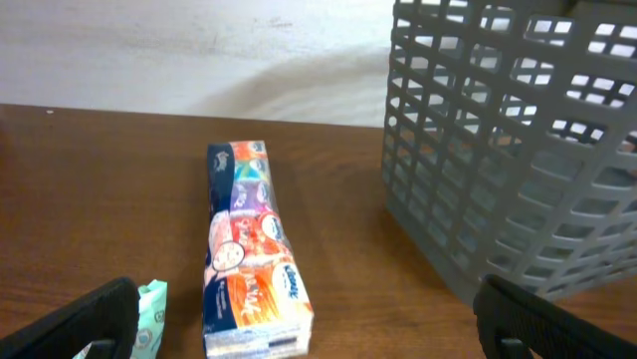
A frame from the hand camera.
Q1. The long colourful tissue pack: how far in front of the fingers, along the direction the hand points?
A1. The axial distance from the jaws to the long colourful tissue pack is 9.0 centimetres.

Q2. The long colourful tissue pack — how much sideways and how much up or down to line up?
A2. The sideways and vertical offset from the gripper's axis to the long colourful tissue pack is 4.2 centimetres left and 10.5 centimetres down.

